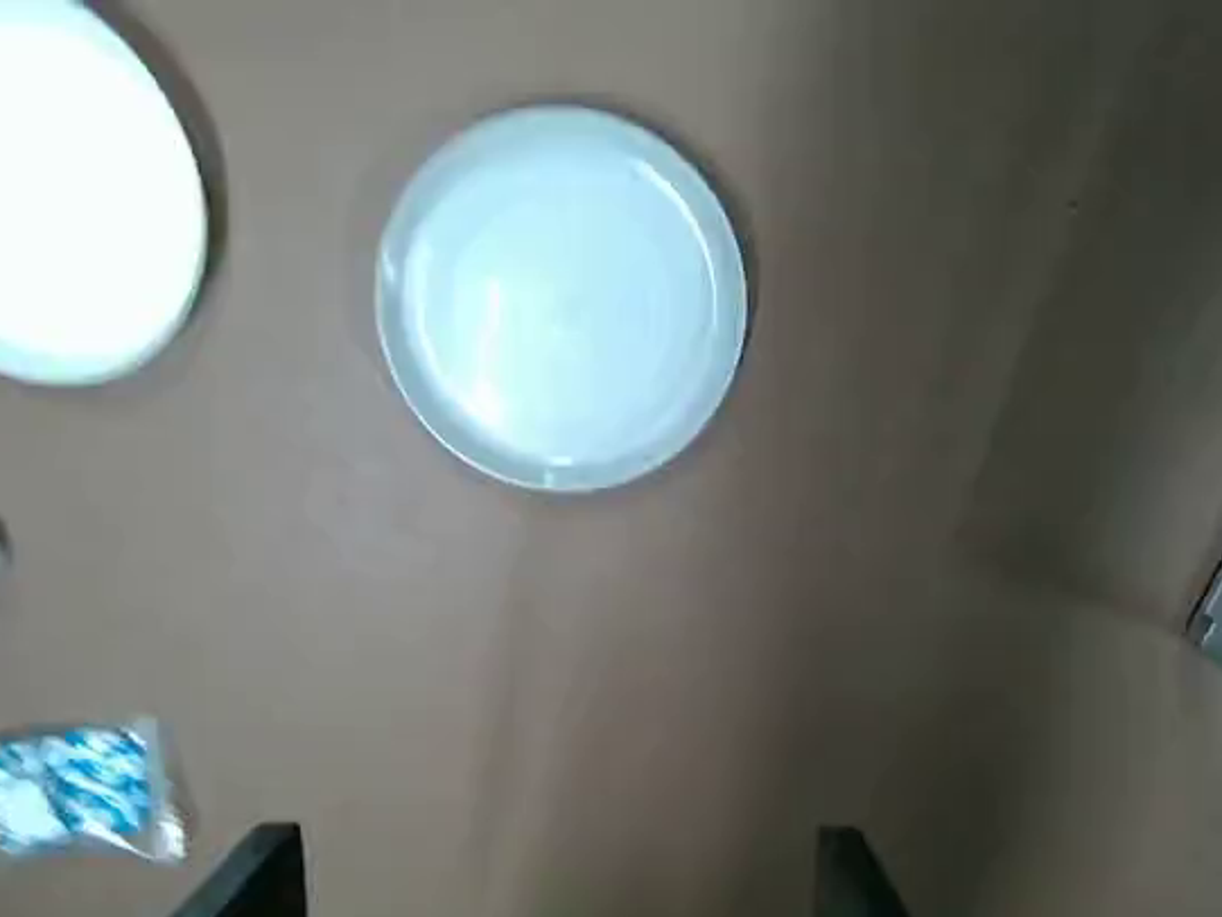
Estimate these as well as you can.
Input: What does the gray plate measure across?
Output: 0.189 metres
